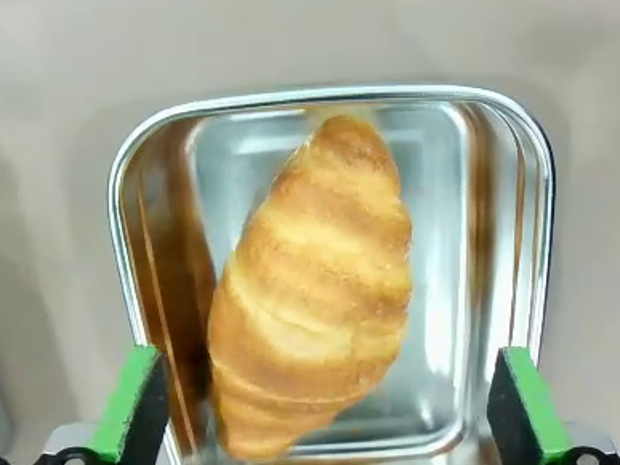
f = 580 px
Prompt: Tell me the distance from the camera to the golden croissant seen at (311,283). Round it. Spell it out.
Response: seven inches

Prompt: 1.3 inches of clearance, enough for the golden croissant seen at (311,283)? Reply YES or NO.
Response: NO

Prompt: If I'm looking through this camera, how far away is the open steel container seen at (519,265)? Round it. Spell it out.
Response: seven inches

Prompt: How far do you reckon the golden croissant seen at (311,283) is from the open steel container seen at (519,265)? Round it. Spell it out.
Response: three inches

